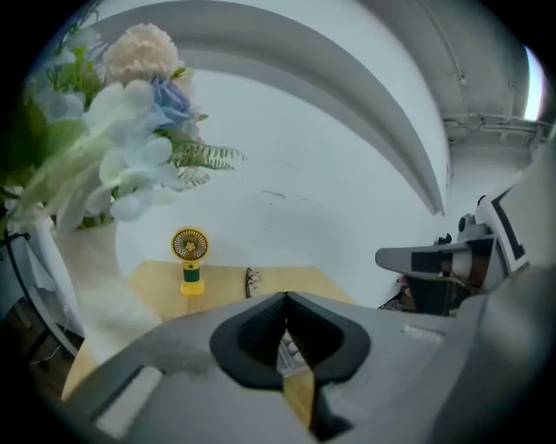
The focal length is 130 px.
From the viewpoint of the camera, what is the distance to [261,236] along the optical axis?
0.398m

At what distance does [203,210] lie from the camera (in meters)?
0.318

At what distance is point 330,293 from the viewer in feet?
1.127

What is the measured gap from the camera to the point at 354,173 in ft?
1.570

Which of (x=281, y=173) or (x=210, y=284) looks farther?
(x=281, y=173)

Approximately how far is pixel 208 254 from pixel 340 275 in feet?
1.913

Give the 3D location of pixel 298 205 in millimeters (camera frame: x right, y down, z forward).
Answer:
(56, -57, 419)

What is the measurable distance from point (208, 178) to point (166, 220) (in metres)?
0.162

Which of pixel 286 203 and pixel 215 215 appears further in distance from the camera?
pixel 286 203

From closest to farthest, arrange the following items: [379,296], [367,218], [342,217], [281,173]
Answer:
1. [281,173]
2. [342,217]
3. [367,218]
4. [379,296]

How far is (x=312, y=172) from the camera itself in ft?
1.340

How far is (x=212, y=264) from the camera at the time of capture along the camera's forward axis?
35.8 centimetres

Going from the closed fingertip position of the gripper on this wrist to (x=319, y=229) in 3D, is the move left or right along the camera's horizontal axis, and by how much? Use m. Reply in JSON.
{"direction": "right", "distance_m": 0.133}

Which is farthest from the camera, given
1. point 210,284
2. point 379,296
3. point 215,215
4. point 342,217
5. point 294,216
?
point 379,296

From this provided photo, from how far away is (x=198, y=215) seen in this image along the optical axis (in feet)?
1.035

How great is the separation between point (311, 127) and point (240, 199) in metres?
0.329

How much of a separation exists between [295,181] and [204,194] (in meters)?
0.266

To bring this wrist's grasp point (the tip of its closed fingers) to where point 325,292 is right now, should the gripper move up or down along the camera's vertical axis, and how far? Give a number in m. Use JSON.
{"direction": "down", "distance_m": 0.148}

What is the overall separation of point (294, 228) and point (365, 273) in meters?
0.593

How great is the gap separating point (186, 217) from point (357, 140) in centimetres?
67.3

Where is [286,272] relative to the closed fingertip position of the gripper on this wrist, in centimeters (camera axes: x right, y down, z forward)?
(0.9, 11.2, 31.3)

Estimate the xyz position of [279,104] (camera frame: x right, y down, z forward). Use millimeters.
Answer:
(-6, -358, 312)

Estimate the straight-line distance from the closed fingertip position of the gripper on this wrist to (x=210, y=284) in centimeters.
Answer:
27.2

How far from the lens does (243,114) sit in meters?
0.289

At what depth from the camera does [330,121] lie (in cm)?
38.4

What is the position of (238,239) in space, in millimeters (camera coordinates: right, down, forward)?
(-125, 48, 372)

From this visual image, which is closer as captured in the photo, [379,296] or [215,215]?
[215,215]
